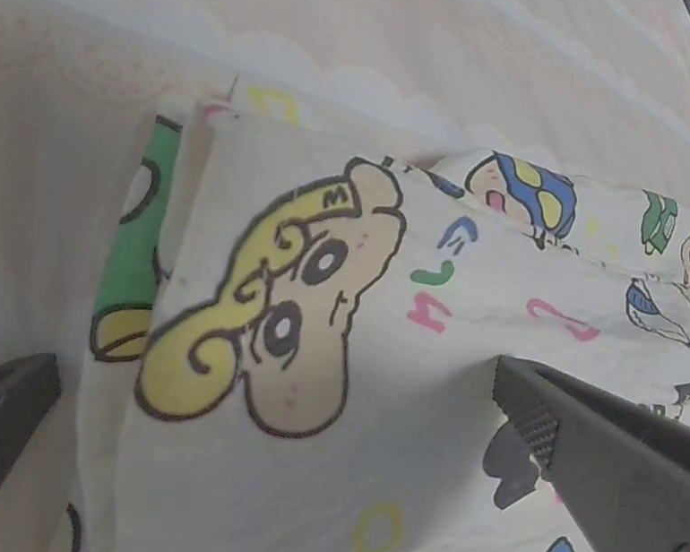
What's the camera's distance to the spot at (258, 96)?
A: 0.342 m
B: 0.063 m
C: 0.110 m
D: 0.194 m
C
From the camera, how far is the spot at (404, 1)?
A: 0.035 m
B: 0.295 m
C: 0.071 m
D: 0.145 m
D
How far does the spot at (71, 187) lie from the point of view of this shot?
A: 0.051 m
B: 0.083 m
B
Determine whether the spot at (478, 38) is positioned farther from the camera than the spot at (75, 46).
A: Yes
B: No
A
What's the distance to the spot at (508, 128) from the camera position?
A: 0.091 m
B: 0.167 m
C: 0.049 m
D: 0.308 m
B
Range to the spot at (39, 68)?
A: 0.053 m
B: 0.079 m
B
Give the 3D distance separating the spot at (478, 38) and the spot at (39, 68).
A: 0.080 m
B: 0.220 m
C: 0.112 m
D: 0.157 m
D
